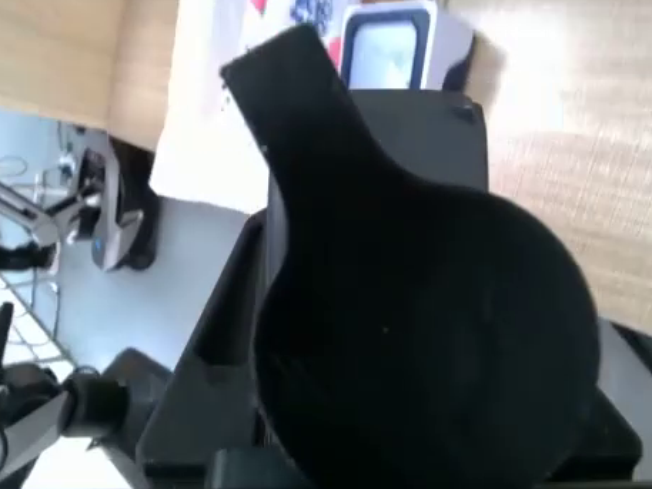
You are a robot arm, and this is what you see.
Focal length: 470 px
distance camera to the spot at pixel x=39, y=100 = 31 inches.
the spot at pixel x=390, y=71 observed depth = 15 inches.
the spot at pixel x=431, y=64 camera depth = 14 inches.
